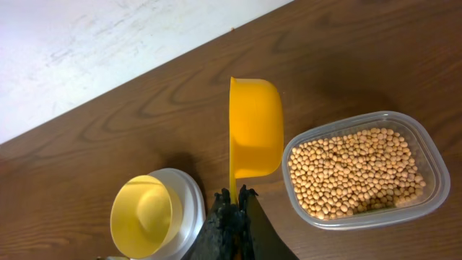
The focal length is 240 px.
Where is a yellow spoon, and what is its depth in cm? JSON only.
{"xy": [255, 107], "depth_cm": 10.7}
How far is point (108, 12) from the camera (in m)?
0.413
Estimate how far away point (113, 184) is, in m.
0.503
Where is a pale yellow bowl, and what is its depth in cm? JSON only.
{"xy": [146, 212], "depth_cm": 39.6}
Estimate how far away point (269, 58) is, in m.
0.439
